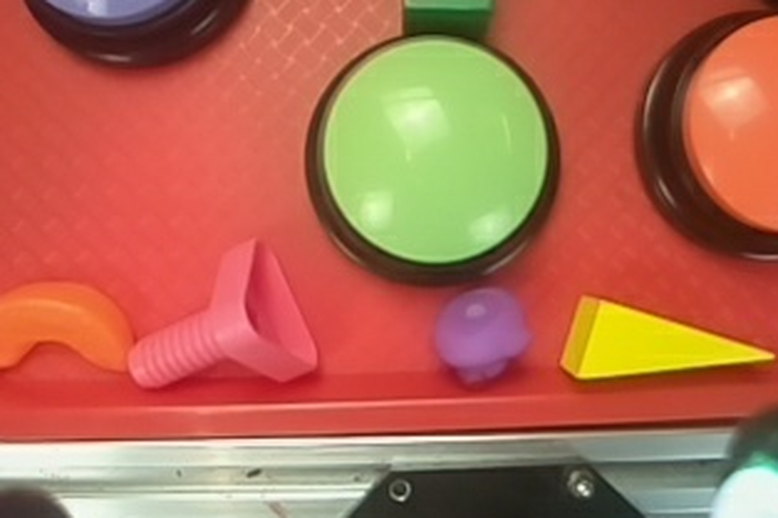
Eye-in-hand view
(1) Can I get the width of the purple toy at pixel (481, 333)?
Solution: 31 mm
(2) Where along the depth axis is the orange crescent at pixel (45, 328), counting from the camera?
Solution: 271 mm
